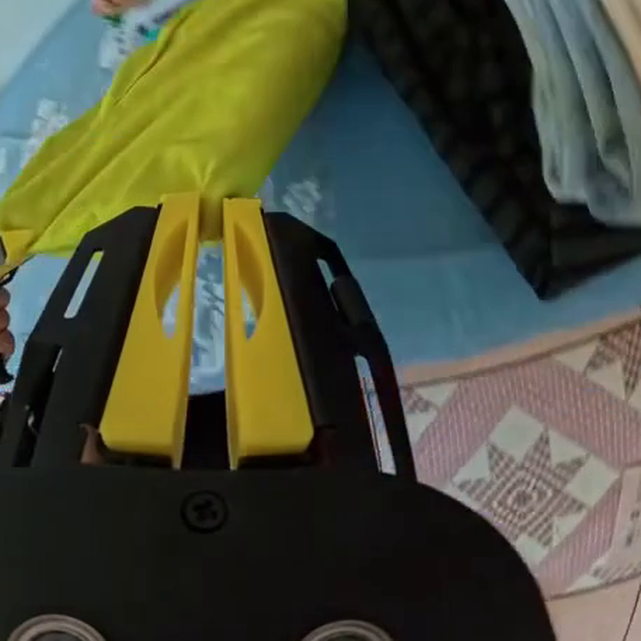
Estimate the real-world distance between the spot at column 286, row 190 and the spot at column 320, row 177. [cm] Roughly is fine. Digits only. 4
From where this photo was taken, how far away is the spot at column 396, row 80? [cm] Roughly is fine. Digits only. 27
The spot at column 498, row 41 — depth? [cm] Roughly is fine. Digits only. 23
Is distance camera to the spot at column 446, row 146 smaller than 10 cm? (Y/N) N
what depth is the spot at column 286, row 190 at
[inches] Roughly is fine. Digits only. 15
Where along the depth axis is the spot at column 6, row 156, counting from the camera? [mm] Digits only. 738
